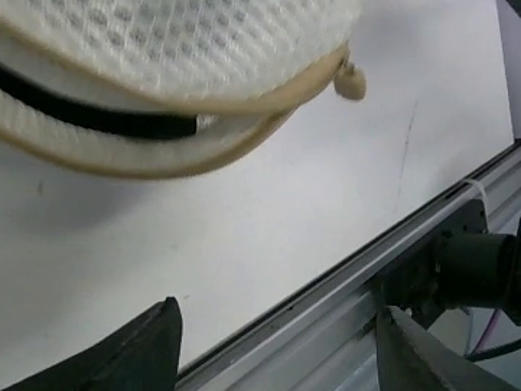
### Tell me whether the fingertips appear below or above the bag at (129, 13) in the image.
below

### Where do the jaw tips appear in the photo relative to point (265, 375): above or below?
above

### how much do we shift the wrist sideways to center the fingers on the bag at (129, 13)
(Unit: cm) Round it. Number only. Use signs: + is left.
+3

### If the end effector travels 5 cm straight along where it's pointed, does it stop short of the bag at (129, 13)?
nope

